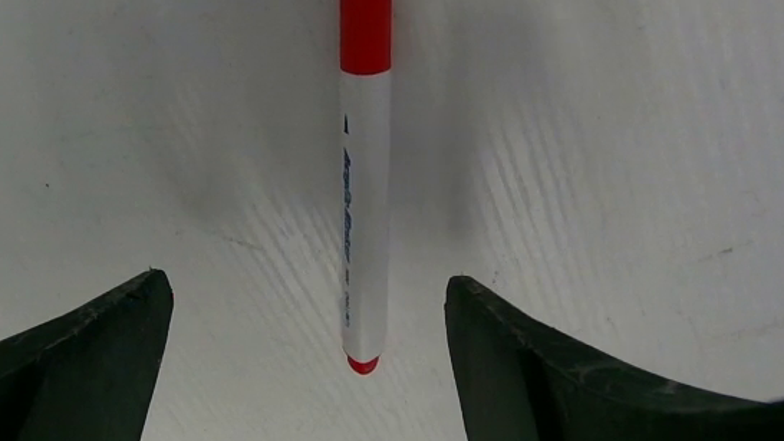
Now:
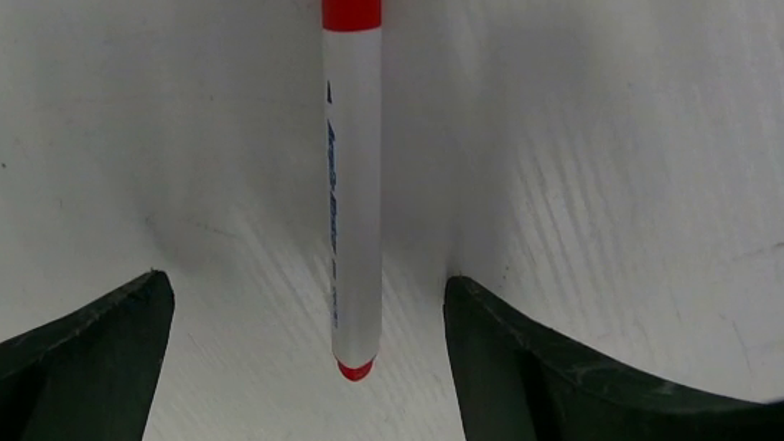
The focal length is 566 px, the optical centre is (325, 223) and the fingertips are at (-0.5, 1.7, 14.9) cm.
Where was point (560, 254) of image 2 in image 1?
[542, 261]
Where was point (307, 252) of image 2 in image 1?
[320, 260]
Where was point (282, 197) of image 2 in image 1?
[300, 213]
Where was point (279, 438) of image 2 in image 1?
[291, 428]
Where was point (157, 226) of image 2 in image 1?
[185, 239]
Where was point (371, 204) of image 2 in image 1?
[380, 219]
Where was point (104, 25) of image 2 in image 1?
[144, 63]
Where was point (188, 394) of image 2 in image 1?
[209, 388]
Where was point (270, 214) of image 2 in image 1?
[289, 228]
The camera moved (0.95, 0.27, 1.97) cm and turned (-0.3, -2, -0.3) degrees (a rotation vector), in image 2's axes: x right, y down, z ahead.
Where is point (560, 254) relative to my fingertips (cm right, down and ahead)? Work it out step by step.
Match in image 1: (542, 261)
Lens distortion: small
Corrected for the turn = (542, 261) rotated by (0.3, 2, 0.3) degrees = (565, 260)
Disparity in y = 260 − 254 = 6 px, too small to triangulate
Estimated depth ≈ 14.1 cm
Right of the camera = (x − centre x) × depth / focal length = (560 − 325) × 14.1 / 566 = 5.9 cm
Down from the camera = (y − centre y) × depth / focal length = (254 − 223) × 14.1 / 566 = 0.8 cm
Offset = (right, down, depth) − fingertips = (5.9, 0.8, 14.1) − (-0.5, 1.7, 14.9) = (6.4, -0.9, -0.8) cm
Between the fingers? no
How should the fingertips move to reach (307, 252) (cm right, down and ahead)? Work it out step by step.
Match in image 1: (320, 260)
Lens distortion: small
Corrected for the turn = (320, 260) rotated by (0.3, 2, 0.3) degrees = (340, 257)
Disparity in x = 340 − 307 = 33 px
Pixels from centre = 340 − 325 = 15 px
Depth = (focal length × move right − pixels from centre × move ahead) / disparity = (566 × 0.95 − 15 × 1.97) / 33 = (537.7 − 29.55) / 33 = 508.15 / 33 = 15.4 cm
Right of the camera = (x − centre x) × depth / focal length = (307 − 325) × 15.4 / 566 = -0.5 cm
Down from the camera = (y − centre y) × depth / focal length = (252 − 223) × 15.4 / 566 = 0.8 cm
Offset = (right, down, depth) − fingertips = (-0.5, 0.8, 15.4) − (-0.5, 1.7, 14.9) = (0.0, -0.9, 0.5) cm
Between the fingers? maybe
